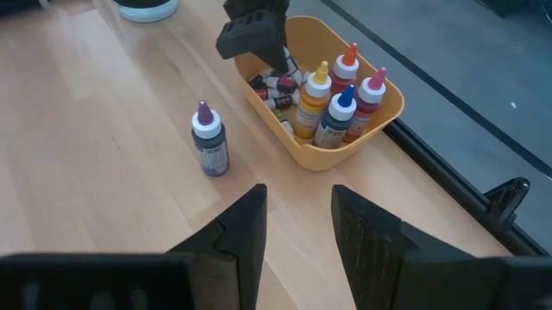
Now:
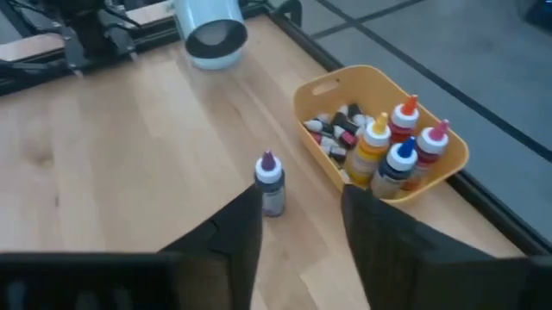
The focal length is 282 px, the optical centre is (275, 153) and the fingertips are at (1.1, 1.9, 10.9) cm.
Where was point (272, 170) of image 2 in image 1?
[210, 124]
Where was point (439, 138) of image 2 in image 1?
[377, 87]
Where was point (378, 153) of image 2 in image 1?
[320, 105]
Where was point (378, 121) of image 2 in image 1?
[319, 71]
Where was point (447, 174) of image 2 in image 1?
[384, 123]
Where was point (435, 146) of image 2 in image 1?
[373, 96]
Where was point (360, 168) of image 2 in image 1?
[303, 121]
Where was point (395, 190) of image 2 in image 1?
[337, 141]
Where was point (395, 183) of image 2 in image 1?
[336, 134]
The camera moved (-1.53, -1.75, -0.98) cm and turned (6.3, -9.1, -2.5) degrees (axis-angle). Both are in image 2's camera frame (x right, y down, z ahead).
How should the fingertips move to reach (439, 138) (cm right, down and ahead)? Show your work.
Match in image 1: (377, 87)
Lens distortion: small
Corrected for the turn = (377, 87) rotated by (-6.3, 9.1, 2.5) degrees = (431, 121)
Shift in y = 121 - 138 = -17 px
Pixels from centre = 121 - 153 = -32 px
Depth = (focal length × move down - pixels from centre × move ahead) / shift = (282 × (-1.75) - (-32) × (-0.98)) / (-17) = (-493.5 - 31.36) / (-17) = -524.86 / (-17) = 30.9 cm
Right of the camera ≈ 18.2 cm
Down from the camera ≈ -1.7 cm
Offset = (right, down, depth) - fingertips = (18.2, -1.7, 30.9) - (1.1, 1.9, 10.9) = (17.1, -3.6, 20.0) cm
Between the fingers? no
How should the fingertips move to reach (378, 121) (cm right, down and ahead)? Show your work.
Match in image 1: (319, 71)
Lens distortion: small
Corrected for the turn = (319, 71) rotated by (-6.3, 9.1, 2.5) degrees = (368, 104)
Shift in y = 104 - 121 = -17 px
Pixels from centre = 104 - 153 = -49 px
Depth = (focal length × move down - pixels from centre × move ahead) / shift = (282 × (-1.75) - (-49) × (-0.98)) / (-17) = (-493.5 - 48.02) / (-17) = -541.52 / (-17) = 31.9 cm
Right of the camera = (x - centre x) × depth / focal length = (378 - 275) × 31.9 / 282 = 11.7 cm
Down from the camera = (y - centre y) × depth / focal length = (121 - 153) × 31.9 / 282 = -3.6 cm
Offset = (right, down, depth) - fingertips = (11.7, -3.6, 31.9) - (1.1, 1.9, 10.9) = (10.6, -5.5, 21.0) cm
Between the fingers? no
